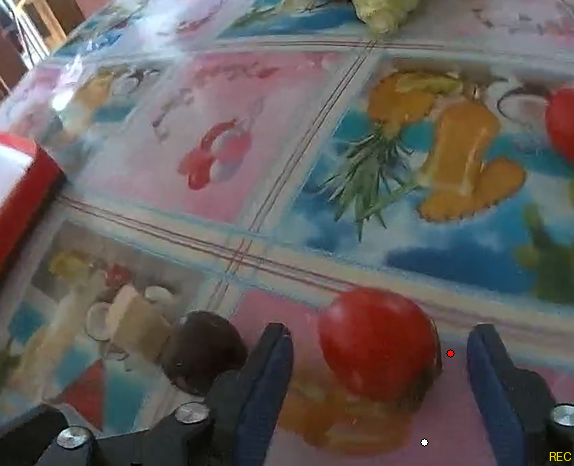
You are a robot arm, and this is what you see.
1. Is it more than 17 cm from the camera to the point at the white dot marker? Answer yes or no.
No.
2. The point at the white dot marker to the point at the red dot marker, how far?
2.9 cm.
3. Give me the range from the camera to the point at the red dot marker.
11.8 cm.
